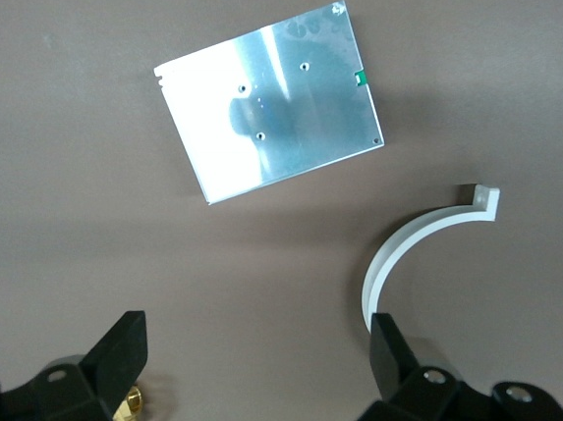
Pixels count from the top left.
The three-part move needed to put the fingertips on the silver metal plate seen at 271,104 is 0.3 cm right, 11.0 cm up and 9.8 cm forward.
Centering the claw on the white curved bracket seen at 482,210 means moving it 16.3 cm right and 3.5 cm up.
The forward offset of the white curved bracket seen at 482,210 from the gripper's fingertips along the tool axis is 12.8 cm.
